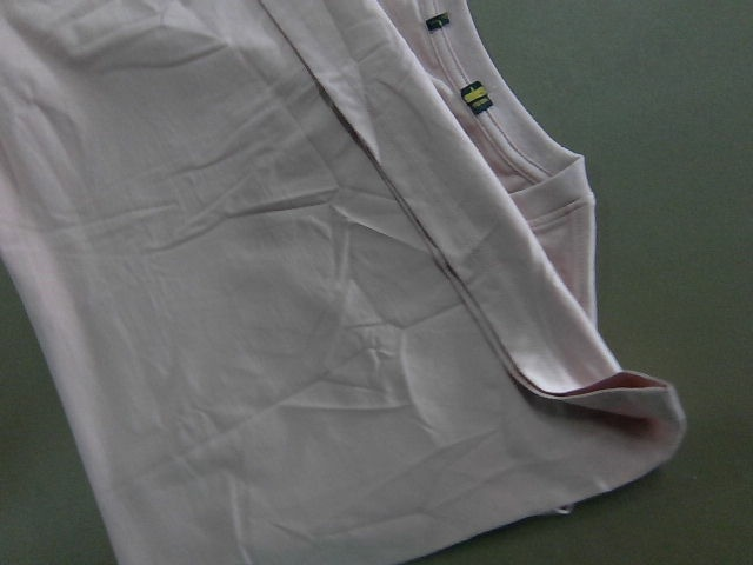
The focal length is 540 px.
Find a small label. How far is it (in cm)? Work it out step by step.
Location: (474, 93)
Edge pixels: (469, 84), (483, 110)
Span in the image = √((483 − 469)² + (110 − 84)²) = 30 px
Physical span ≈ 1.6 cm
Distance = focal length × physical span / span in the image = 540 × 1.6 / 30 = 28.8 cm
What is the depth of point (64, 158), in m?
0.366
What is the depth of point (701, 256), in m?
0.264
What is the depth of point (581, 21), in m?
0.284
